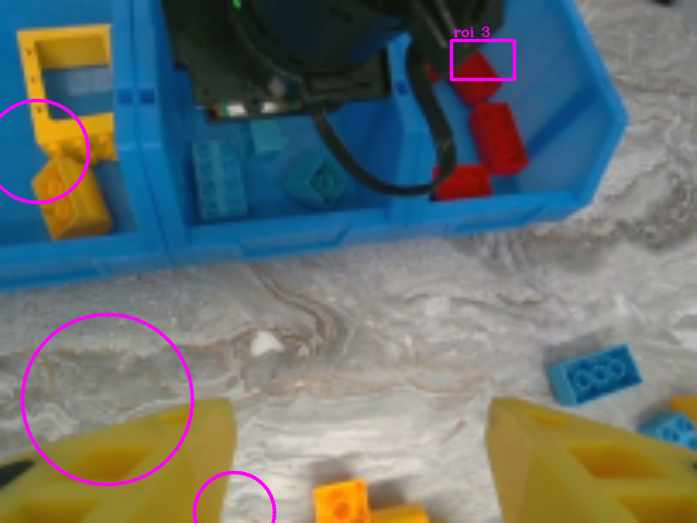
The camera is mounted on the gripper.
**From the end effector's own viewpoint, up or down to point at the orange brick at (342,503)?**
Down.

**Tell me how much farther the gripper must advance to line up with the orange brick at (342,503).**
Around 100 millimeters.

